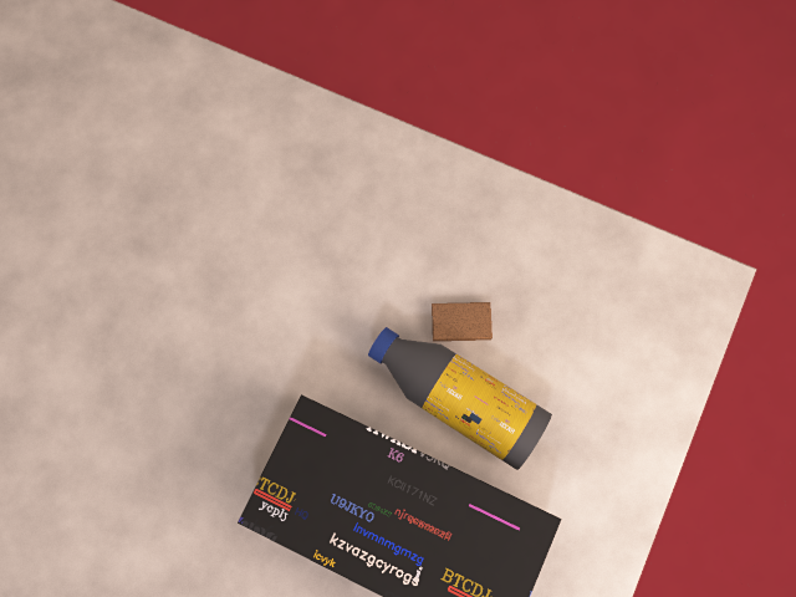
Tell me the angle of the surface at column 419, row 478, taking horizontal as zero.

approx. 0°

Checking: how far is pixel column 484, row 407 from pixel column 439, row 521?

approx. 4in

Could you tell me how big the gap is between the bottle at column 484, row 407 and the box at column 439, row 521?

approx. 1in

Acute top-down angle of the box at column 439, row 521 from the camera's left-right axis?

approx. 25°

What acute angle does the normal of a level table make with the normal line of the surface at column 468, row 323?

approx. 0°

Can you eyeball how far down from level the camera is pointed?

approx. 76°

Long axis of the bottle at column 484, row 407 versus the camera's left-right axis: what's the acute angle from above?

approx. 33°

